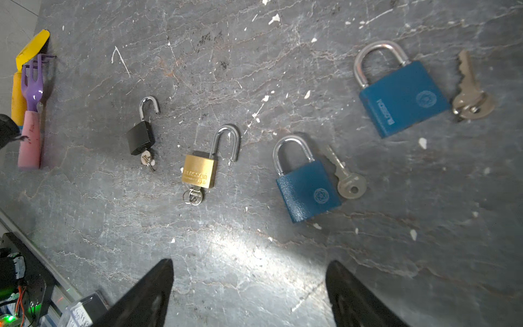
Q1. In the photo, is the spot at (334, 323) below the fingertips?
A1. yes

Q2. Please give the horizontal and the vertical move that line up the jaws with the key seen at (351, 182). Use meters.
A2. 0.076 m right, 0.016 m up

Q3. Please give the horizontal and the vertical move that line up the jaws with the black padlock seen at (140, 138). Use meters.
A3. 0.128 m left, 0.015 m up

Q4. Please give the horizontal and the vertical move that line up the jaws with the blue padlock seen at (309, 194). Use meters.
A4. 0.045 m right, 0.009 m up

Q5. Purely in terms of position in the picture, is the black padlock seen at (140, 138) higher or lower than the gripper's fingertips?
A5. higher

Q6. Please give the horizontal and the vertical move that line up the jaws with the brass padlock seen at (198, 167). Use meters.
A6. 0.048 m left, 0.003 m up

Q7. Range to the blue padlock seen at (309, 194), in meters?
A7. 0.133 m

